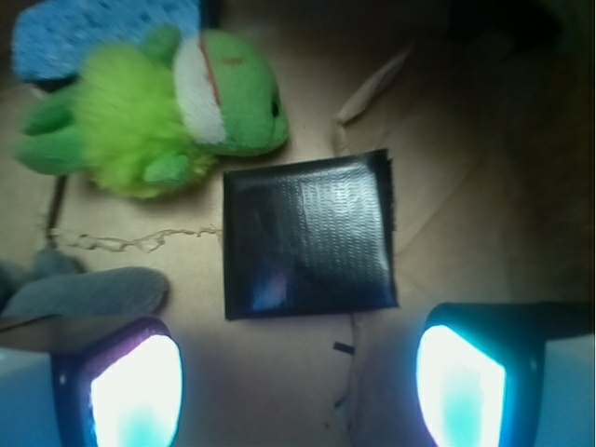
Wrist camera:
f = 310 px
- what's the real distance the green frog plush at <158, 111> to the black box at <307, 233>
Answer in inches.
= 2.0
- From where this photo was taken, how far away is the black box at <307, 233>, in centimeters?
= 8.0
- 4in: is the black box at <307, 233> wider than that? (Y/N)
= N
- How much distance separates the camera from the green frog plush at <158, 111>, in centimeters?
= 8.1
